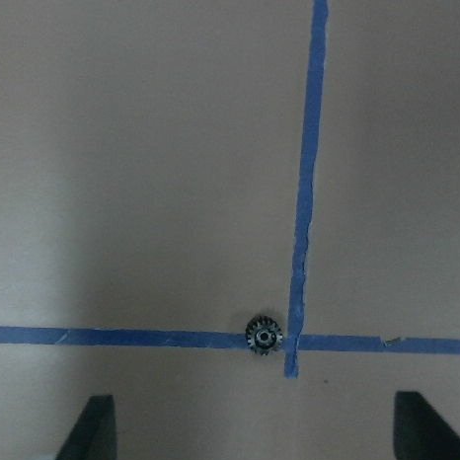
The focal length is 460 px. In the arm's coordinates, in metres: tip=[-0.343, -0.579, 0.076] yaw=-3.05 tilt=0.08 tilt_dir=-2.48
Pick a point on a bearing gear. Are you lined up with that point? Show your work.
Bearing gear: pixel (265, 336)
Where the gripper would land: (224, 320)
Gap right in the picture: about 0.024 m
Gap up in the picture: about -0.010 m
Picture right, in the arm's axes = (cos(yaw), sin(yaw)) = (cos(-3.05), sin(-3.05)) = (-0.996, -0.091)
Picture up, in the arm's axes = (-sin(yaw), cos(yaw)) = (0.091, -0.996)
Move = gap right * picture right + gap up * picture up = 0.024 * (-0.996, -0.091) + (-0.010) * (0.091, -0.996) = (-0.025, 0.008) m
Goal = tip + move = (-0.343, -0.579) + (-0.025, 0.008) = (-0.368, -0.571) m
Length of the move = sqrt((-0.025)^2 + 0.008^2) = 0.026 m
Lined up (within 0.02 m)? 0.026 >= 0.02, so no
